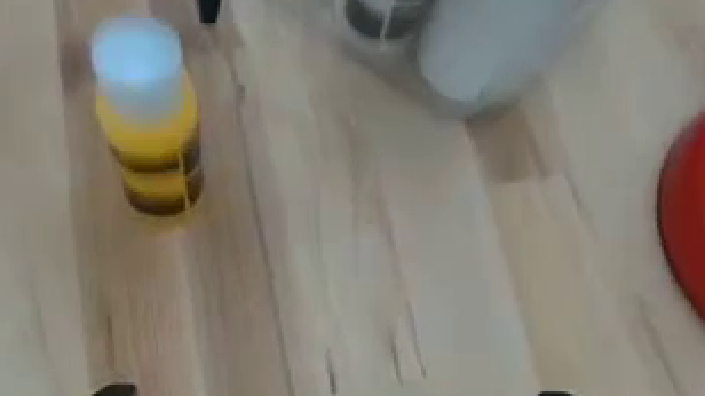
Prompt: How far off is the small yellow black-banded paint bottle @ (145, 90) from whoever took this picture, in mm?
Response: around 221 millimeters

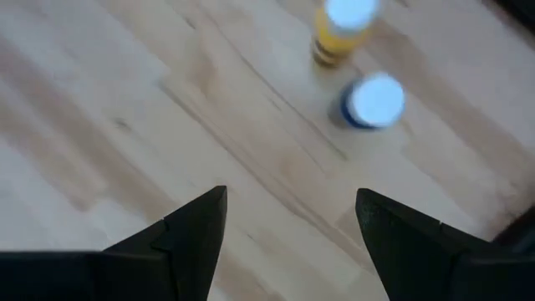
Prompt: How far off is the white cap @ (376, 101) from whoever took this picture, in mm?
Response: around 146 millimeters

